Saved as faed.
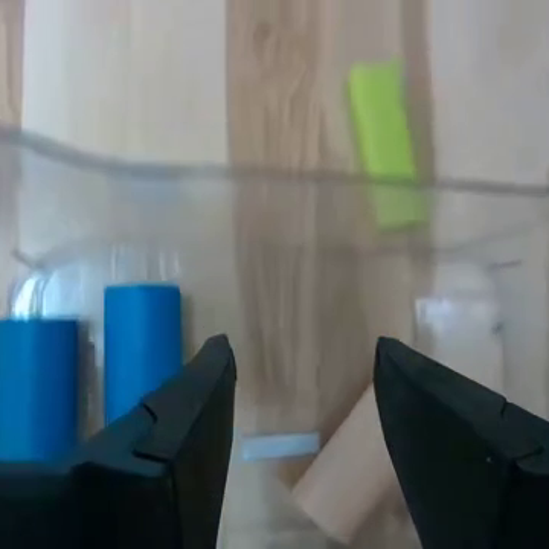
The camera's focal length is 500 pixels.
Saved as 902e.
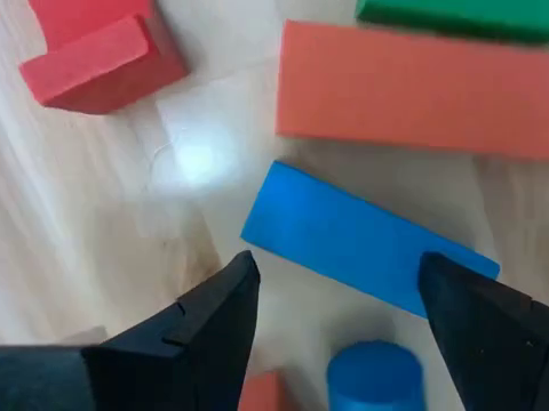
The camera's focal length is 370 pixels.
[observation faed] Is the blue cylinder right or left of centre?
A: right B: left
B
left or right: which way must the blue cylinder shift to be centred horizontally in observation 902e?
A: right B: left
B
